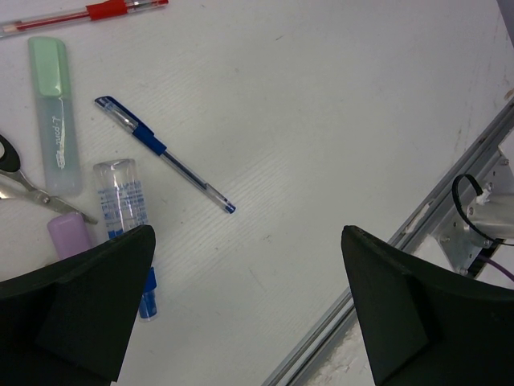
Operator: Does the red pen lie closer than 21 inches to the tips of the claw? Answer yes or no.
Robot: Yes
